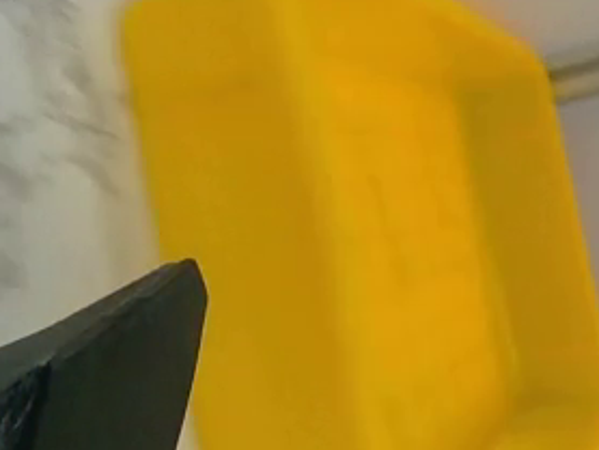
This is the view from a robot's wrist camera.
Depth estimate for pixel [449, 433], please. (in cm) The camera is 41.1 centimetres from pixel [449, 433].
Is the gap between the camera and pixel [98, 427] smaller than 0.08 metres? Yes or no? no
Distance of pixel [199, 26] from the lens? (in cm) I'd say 24.1 centimetres.
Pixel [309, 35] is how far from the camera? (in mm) Depth: 234 millimetres.
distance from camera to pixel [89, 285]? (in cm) I'd estimate 22.4 centimetres.
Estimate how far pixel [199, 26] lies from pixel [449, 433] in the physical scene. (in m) About 0.253 metres apart.
